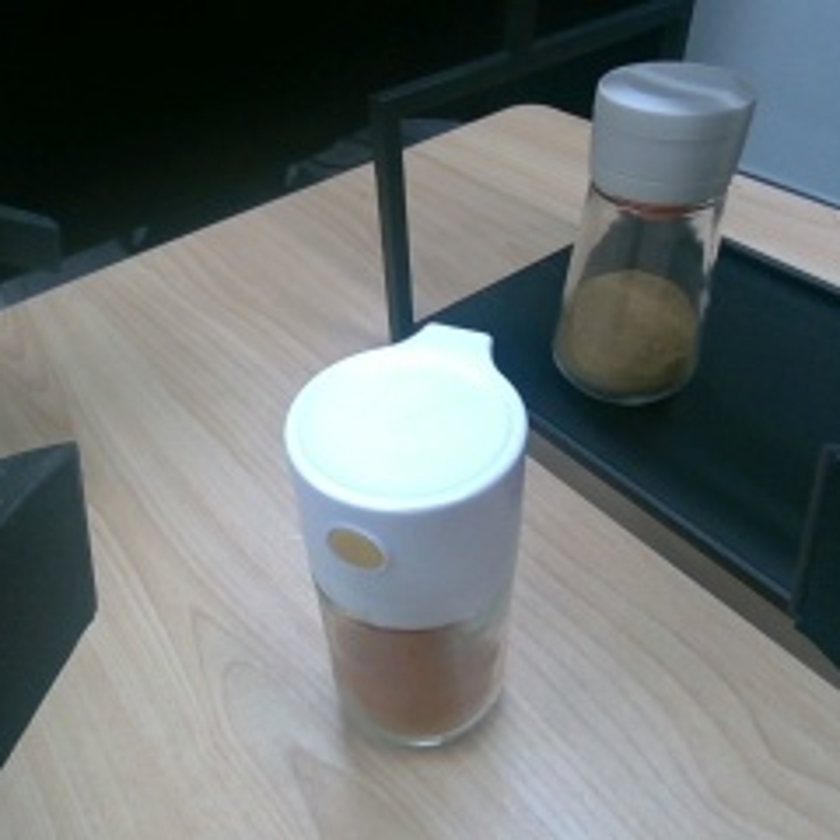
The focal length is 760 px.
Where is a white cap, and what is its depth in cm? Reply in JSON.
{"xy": [677, 106], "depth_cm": 29.5}
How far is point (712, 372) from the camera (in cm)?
39.5
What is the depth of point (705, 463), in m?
0.351
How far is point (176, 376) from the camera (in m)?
0.462
